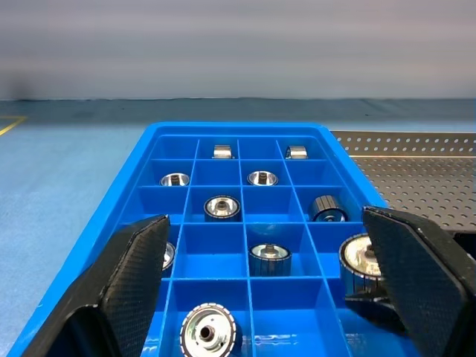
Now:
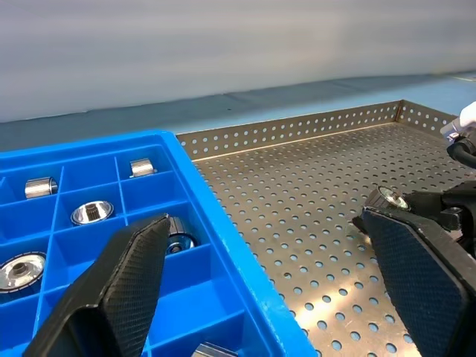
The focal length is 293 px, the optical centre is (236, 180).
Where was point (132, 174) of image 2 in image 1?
[289, 156]
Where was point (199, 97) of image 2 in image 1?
[337, 99]
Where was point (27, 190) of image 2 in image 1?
[215, 152]
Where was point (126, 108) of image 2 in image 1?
[271, 100]
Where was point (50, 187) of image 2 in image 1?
[230, 153]
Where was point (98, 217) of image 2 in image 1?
[265, 183]
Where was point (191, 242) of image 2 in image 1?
[342, 217]
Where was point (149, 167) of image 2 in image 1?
[304, 153]
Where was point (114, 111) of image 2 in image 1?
[261, 101]
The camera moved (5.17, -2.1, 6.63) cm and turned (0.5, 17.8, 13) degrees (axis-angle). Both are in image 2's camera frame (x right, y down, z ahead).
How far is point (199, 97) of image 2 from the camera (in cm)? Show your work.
In image 1: (337, 99)
Lens distortion: small
Corrected for the turn = (337, 99) rotated by (-0.5, -17.8, -13) degrees = (224, 96)
Shift in x = 224 - 199 = 25 px
Pixels from centre = 224 - 236 = -12 px
Depth = (focal length * move right - pixels from centre * move ahead) / shift = (293 * 5.17 - (-12) * 6.63) / 25 = (1514.81 - (-79.56)) / 25 = 1594.37 / 25 = 63.8 cm
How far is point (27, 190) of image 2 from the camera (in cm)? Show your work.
In image 1: (215, 152)
Lens distortion: small
Corrected for the turn = (215, 152) rotated by (-0.5, -17.8, -13) degrees = (113, 169)
Shift in x = 113 - 27 = 86 px
Pixels from centre = 113 - 236 = -123 px
Depth = (focal length * move right - pixels from centre * move ahead) / shift = (293 * 5.17 - (-123) * 6.63) / 86 = (1514.81 - (-815.49)) / 86 = 2330.3 / 86 = 27.1 cm
